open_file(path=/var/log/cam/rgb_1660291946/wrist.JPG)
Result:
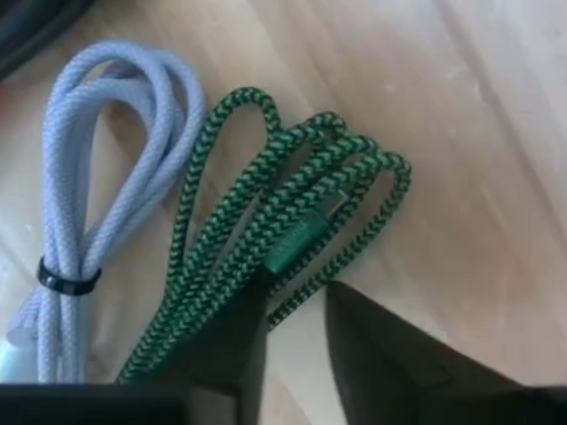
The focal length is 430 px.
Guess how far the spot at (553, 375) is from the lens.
11.7 centimetres.

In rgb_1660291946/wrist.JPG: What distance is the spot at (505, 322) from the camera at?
11.3 centimetres.

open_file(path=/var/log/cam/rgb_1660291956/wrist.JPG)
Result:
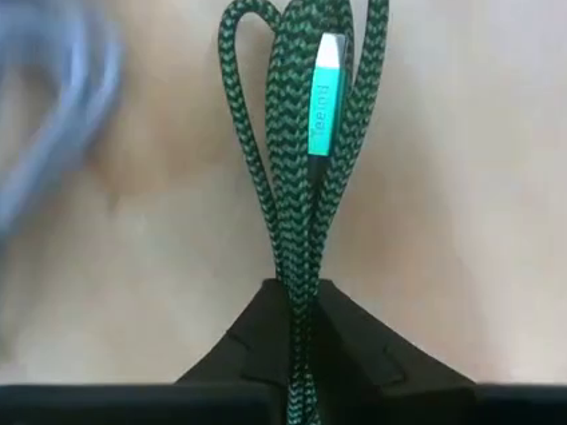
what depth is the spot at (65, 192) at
10.8 centimetres.

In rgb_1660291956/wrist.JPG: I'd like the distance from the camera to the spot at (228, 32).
10.3 centimetres.

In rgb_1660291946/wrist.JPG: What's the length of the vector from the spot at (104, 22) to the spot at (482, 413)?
10.2 centimetres.

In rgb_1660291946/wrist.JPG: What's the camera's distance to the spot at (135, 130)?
10.0 centimetres.

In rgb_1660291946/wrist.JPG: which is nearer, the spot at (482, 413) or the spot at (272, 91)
The spot at (482, 413).

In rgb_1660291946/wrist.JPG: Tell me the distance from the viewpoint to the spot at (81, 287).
9.9 centimetres.

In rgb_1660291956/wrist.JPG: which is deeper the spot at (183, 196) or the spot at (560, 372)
The spot at (560, 372).

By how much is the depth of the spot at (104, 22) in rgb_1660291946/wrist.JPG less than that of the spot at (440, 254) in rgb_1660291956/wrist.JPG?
3.4 centimetres.

